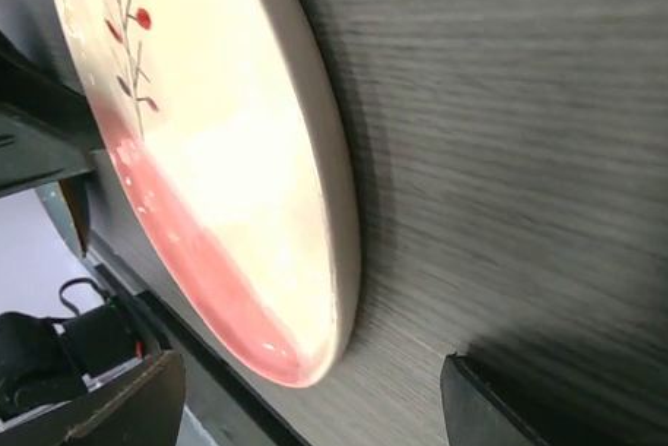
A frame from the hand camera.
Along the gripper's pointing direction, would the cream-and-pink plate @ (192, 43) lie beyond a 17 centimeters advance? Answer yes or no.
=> no
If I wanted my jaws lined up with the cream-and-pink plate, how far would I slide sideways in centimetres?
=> left by 3.9 centimeters
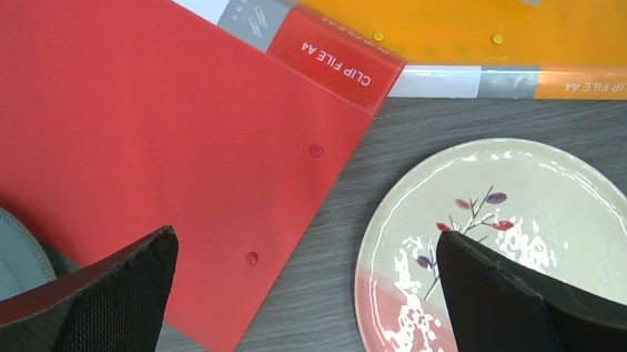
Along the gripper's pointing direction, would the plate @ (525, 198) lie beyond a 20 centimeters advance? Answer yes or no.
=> no
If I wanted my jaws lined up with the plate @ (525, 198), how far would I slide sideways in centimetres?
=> right by 14.9 centimeters
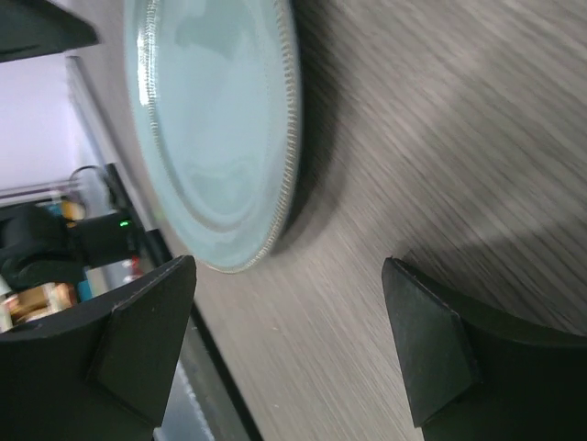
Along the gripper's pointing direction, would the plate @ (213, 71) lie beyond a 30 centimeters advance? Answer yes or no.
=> no
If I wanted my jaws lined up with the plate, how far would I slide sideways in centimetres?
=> left by 4.9 centimeters
